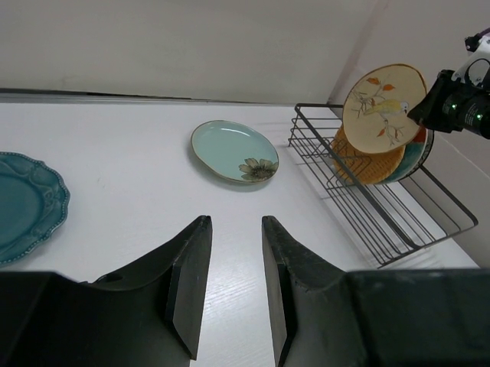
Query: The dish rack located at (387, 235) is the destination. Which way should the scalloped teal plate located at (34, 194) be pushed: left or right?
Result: right
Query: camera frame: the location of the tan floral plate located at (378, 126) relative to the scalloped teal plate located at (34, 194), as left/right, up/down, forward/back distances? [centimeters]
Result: right 59.4 cm / up 14.2 cm / forward 20.9 cm
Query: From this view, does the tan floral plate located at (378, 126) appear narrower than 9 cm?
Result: no
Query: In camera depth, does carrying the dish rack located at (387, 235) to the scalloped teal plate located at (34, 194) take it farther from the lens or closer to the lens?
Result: closer
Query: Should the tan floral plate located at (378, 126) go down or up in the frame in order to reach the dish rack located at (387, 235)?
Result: down
